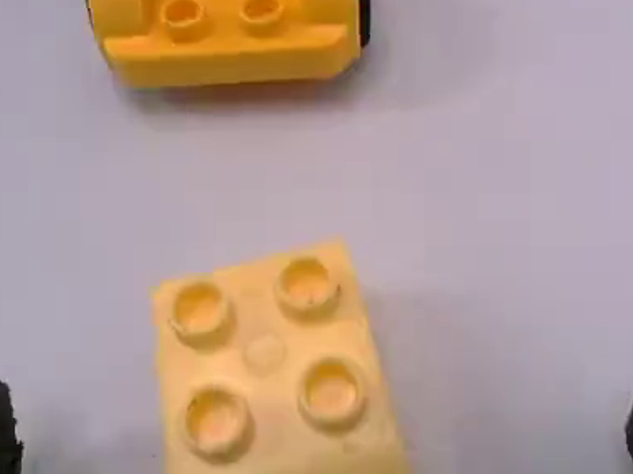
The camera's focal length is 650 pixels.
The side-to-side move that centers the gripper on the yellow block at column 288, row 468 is 0.5 centimetres to the left.
